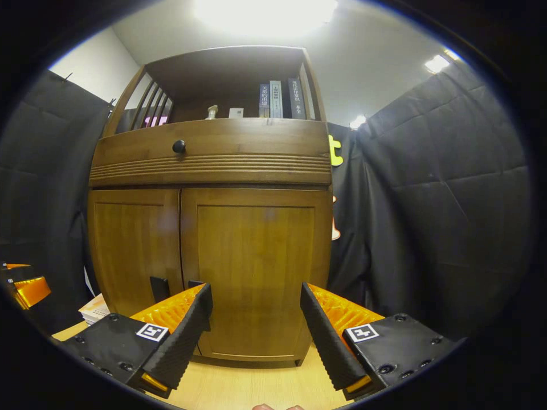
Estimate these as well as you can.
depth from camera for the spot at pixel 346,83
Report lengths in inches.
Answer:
The camera is 40.4 inches from the spot at pixel 346,83.
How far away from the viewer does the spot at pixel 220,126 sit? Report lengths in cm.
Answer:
The camera is 31.2 centimeters from the spot at pixel 220,126.
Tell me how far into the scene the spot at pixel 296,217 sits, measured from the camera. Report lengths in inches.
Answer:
It's roughly 12.2 inches from the lens.
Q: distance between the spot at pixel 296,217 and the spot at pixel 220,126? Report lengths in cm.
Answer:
24.1 centimeters
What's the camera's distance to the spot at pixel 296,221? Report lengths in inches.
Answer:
About 12.2 inches.
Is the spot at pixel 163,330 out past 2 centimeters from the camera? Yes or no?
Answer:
yes
